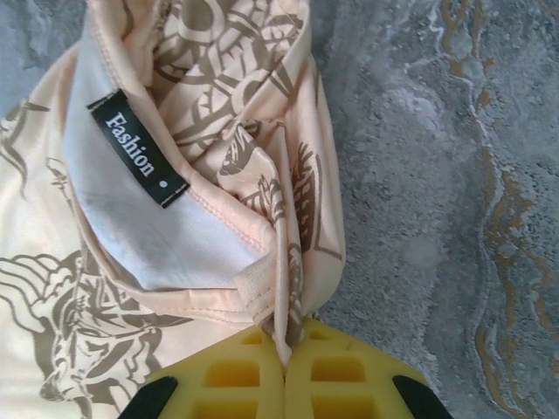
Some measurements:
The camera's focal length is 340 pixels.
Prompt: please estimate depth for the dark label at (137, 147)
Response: around 13.4 centimetres

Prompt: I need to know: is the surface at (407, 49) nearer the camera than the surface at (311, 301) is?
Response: no

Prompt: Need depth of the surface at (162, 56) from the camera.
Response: around 15.3 centimetres

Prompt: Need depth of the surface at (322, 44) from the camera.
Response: around 14.5 centimetres

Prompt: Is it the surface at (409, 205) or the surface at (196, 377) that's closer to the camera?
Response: the surface at (196, 377)

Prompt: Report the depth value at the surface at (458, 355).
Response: around 12.4 centimetres

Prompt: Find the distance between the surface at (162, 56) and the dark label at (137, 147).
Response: around 4.8 centimetres

